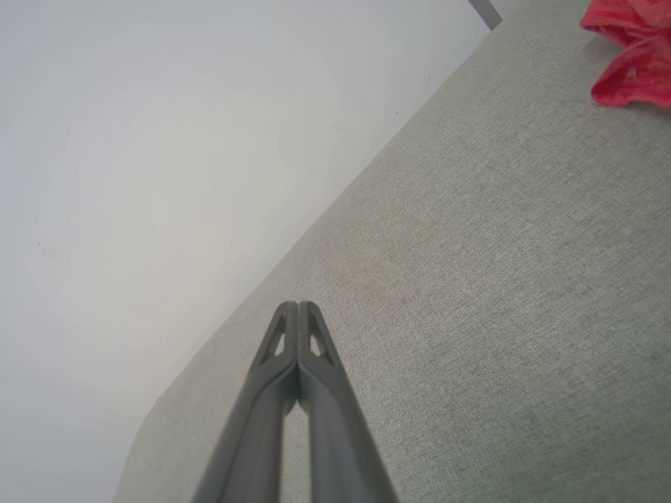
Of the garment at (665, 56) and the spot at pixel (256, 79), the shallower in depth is the garment at (665, 56).
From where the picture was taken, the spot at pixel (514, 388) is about 6 inches away.
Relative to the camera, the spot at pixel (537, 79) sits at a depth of 10 inches.
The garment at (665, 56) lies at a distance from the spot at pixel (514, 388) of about 6 inches.
